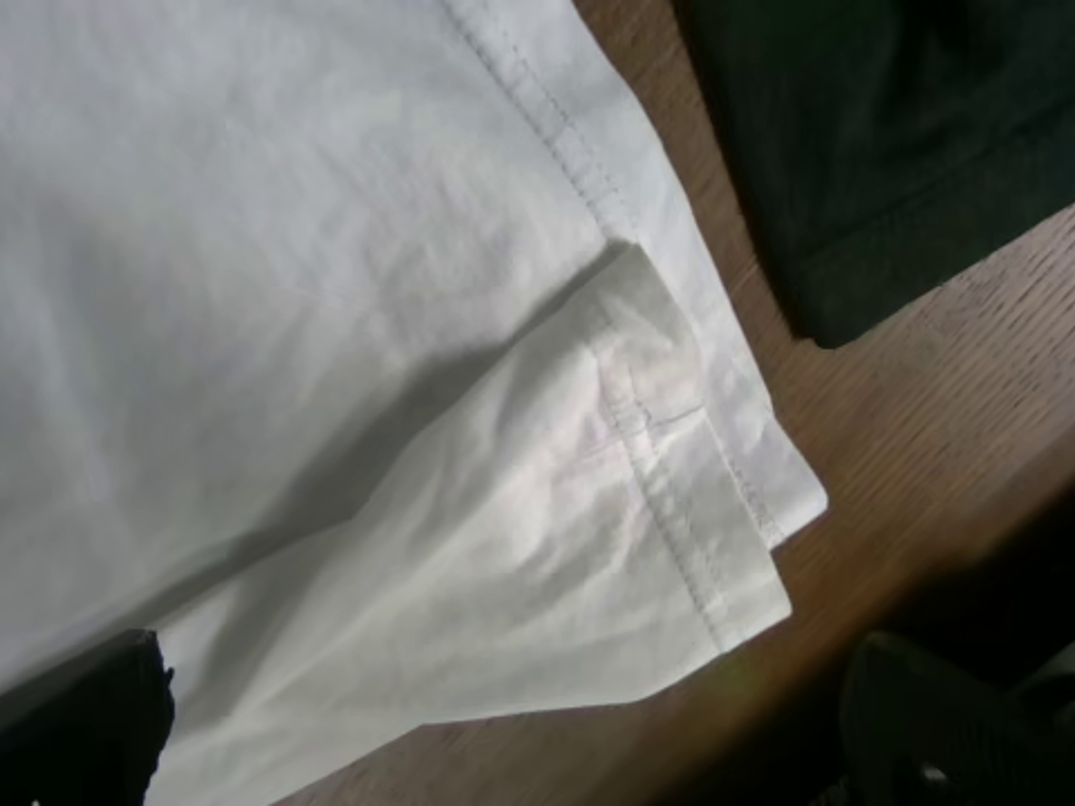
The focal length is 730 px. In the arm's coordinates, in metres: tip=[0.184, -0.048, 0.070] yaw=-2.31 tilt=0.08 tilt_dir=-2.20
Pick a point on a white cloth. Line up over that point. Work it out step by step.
White cloth: pixel (267, 388)
Where the gripper would land: (481, 418)
Offset right in the image ≈ -0.049 m
Offset up in the image ≈ 0.006 m
Image right, in the arm's axes = (cos(yaw), sin(yaw)) = (cos(-2.31), sin(-2.31)) = (-0.674, -0.739)
Image up, in the arm's axes = (-sin(yaw), cos(yaw)) = (0.739, -0.674)
Move = offset right × image right + offset up × image up = -0.049 × (-0.674, -0.739) + 0.006 × (0.739, -0.674) = (0.037, 0.032) m
Target = tip + move = (0.184, -0.048) + (0.037, 0.032) = (0.221, -0.016) m
Distance to move = √(0.037² + 0.032²) = 0.049 m
Already lined up (within 0.02 m)? 0.049 ≥ 0.02, so no
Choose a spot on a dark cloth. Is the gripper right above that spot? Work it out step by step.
Dark cloth: pixel (928, 119)
Where the gripper would land: (481, 418)
Offset right in the image ≈ 0.091 m
Offset up in the image ≈ 0.064 m
Image right, in the arm's axes = (cos(yaw), sin(yaw)) = (cos(-2.31), sin(-2.31)) = (-0.674, -0.739)
Image up, in the arm's axes = (-sin(yaw), cos(yaw)) = (0.739, -0.674)
Move = offset right × image right + offset up × image up = 0.091 × (-0.674, -0.739) + 0.064 × (0.739, -0.674) = (-0.014, -0.110) m
Target = tip + move = (0.184, -0.048) + (-0.014, -0.110) = (0.170, -0.158) m
Distance to move = √((-0.014)² + (-0.110)²) = 0.111 m
Lined up (within 0.02 m)? 0.111 ≥ 0.02, so no
